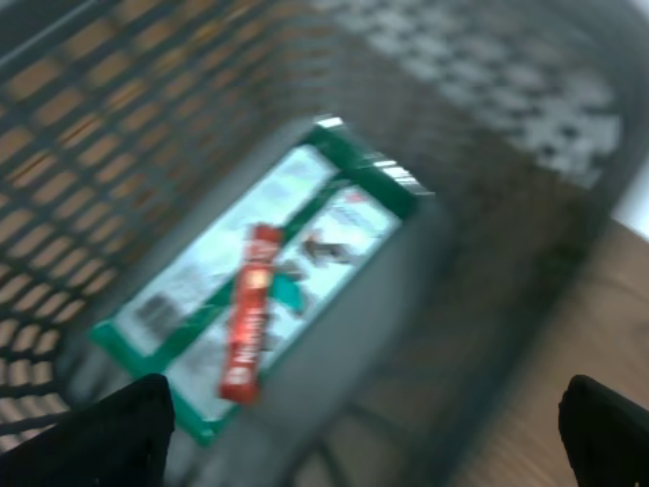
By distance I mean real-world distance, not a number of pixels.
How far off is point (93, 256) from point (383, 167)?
279mm

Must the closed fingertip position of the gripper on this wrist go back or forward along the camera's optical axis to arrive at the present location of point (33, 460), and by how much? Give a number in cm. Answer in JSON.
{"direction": "back", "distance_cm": 3.2}

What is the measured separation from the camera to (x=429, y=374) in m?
0.397

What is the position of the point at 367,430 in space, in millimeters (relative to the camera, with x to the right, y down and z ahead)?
(37, 164, 381)

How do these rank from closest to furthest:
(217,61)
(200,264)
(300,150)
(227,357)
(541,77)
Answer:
(541,77)
(217,61)
(227,357)
(200,264)
(300,150)

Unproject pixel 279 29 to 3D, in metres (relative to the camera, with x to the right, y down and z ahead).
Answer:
(-0.039, -0.184, 0.381)

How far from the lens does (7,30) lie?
0.232 meters

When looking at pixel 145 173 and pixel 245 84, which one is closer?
pixel 145 173

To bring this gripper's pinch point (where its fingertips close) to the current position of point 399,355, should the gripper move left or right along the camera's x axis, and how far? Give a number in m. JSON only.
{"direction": "right", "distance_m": 0.062}

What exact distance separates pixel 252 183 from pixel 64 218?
0.173 meters

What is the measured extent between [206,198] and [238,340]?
0.147m

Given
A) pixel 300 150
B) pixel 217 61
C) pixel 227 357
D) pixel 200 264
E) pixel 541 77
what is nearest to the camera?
pixel 541 77

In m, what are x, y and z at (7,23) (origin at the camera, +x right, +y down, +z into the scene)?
(-0.156, -0.109, 0.230)

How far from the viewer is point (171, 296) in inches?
16.18

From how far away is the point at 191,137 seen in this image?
38.1 centimetres

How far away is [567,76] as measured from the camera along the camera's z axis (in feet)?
0.956

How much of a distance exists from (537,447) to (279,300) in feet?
0.927

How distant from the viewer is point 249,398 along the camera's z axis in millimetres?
380

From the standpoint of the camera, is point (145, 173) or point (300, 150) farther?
point (300, 150)

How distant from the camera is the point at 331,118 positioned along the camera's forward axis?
46.8 centimetres

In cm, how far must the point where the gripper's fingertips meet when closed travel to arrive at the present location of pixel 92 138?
28.6

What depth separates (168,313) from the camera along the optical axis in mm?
406

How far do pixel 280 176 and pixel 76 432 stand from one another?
396 mm

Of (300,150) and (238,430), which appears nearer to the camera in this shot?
(238,430)

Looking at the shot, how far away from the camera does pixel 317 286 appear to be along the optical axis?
0.417 m

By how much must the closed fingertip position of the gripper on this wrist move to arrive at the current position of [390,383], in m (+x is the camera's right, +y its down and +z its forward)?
(0.052, 0.093, 0.298)

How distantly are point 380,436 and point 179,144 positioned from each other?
303mm
